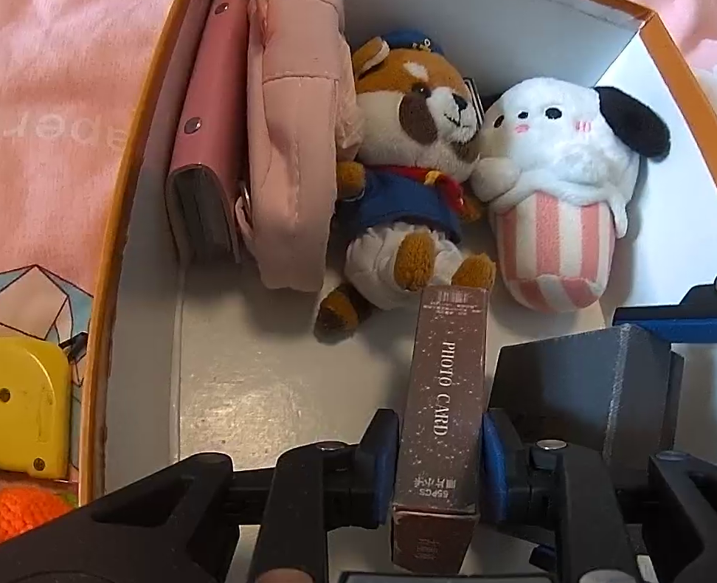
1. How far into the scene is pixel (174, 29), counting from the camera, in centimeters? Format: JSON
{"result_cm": 15}
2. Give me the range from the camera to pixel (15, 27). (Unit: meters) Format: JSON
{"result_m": 0.22}
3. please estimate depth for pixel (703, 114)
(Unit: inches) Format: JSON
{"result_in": 8}
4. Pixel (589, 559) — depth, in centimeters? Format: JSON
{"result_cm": 6}
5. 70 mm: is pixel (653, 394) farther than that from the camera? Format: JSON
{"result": true}
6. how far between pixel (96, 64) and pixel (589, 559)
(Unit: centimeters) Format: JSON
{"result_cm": 28}
